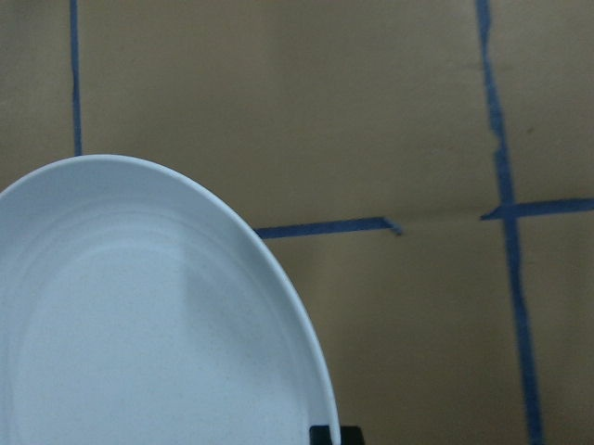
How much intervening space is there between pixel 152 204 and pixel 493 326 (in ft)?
0.843

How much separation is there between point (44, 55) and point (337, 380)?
46.2cm

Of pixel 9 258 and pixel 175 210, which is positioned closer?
pixel 175 210

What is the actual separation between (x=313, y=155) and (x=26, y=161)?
0.332 m

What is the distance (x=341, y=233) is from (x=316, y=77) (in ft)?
0.446

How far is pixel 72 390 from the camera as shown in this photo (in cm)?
20.1

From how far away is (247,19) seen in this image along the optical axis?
39.4cm

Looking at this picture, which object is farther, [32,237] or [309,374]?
[32,237]

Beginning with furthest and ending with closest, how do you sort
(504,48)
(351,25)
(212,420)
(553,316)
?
(351,25) → (504,48) → (553,316) → (212,420)

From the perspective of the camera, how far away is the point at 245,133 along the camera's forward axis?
0.387 m

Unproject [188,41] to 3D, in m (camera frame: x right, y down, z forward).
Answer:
(-0.105, -0.174, 0.413)

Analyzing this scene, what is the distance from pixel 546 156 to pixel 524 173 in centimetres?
1.9

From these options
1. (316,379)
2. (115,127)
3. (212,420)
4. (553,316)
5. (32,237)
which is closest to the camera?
(316,379)

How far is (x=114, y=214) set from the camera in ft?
0.616

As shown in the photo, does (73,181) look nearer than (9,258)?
Yes

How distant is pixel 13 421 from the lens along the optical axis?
0.211 m

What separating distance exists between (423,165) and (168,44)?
274 mm

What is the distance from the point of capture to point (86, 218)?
19.1cm

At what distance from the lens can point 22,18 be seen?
0.490 meters

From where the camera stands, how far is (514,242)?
0.311 m

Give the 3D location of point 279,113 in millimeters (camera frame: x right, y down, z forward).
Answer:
(-16, -95, 377)

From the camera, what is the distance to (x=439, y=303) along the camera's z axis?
32.6 centimetres

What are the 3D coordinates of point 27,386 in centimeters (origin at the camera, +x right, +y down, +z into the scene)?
(-13.3, 8.1, 21.0)
